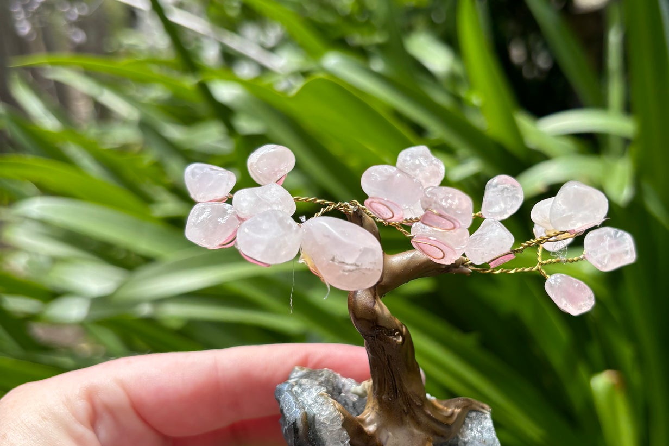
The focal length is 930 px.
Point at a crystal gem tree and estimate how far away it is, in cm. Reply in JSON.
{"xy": [380, 270], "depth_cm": 18.4}
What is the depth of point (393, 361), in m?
0.21
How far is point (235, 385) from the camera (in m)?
0.27
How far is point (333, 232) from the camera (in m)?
0.17
